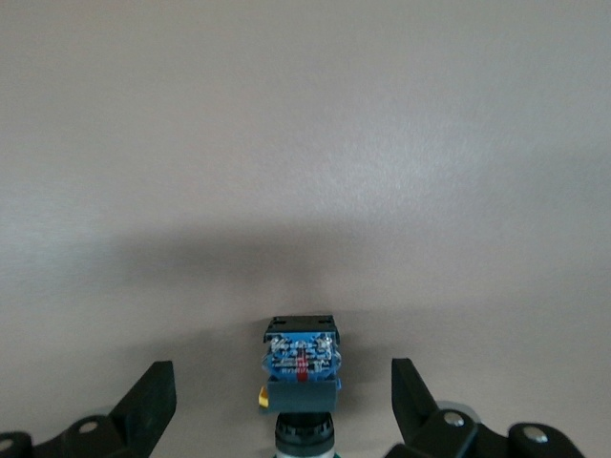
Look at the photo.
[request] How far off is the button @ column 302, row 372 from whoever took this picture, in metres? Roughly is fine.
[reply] Approx. 0.17m.
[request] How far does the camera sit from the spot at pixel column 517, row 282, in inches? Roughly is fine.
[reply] Approx. 8in.
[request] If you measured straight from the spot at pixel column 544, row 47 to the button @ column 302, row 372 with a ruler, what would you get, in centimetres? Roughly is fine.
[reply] Approx. 20cm.
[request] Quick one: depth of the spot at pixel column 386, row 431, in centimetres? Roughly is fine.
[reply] Approx. 20cm.
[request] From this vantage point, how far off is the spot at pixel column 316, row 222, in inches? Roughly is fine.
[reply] Approx. 8in.
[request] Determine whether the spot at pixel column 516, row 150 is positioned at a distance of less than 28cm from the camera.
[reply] Yes.
